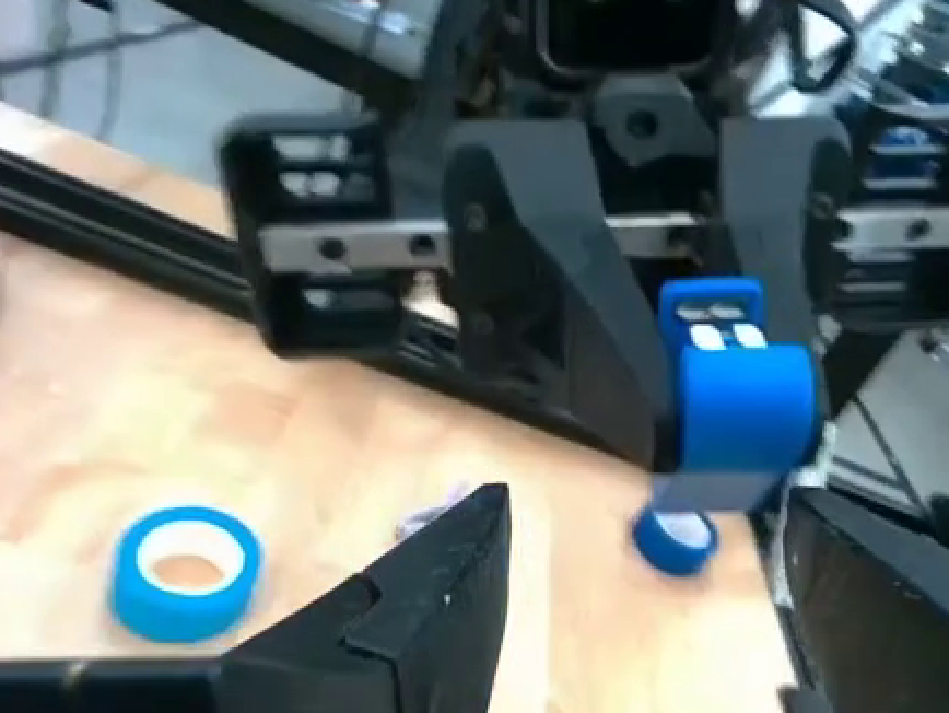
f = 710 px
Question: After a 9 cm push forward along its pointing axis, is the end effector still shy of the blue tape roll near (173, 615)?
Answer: Yep

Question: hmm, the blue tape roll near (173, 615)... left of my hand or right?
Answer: left

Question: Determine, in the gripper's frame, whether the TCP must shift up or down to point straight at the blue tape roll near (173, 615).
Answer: Down

